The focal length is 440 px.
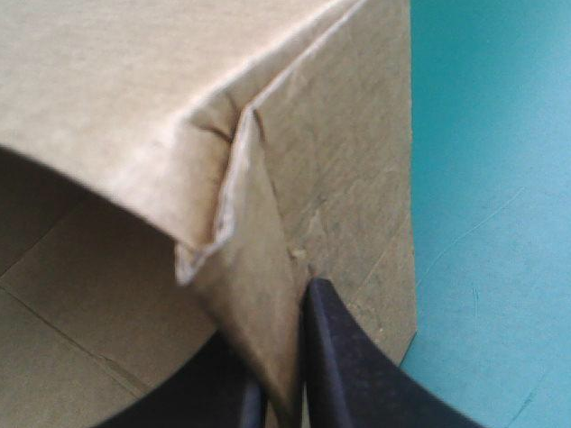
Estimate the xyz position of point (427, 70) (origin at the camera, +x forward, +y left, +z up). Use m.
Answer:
(0.343, -0.110, 0.111)

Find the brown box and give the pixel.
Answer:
[133,88]

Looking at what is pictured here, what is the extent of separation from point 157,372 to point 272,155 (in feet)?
0.570

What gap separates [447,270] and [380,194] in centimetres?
13.2

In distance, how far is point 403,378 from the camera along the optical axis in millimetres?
76

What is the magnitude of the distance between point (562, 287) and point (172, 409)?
219 mm

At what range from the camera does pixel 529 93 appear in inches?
11.86

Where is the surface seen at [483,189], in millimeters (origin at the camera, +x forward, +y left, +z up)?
(267, -118, 15)

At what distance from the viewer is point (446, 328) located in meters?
0.226

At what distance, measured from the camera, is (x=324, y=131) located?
0.313ft

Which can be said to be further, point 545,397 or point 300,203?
point 545,397

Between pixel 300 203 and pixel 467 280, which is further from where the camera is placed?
pixel 467 280

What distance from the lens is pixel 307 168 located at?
9.4 centimetres

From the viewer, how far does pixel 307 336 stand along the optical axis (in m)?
0.102

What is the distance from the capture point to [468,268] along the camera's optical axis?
0.241 metres

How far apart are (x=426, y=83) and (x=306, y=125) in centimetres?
27.9

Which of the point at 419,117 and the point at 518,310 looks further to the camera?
the point at 419,117

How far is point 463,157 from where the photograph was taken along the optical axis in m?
0.285
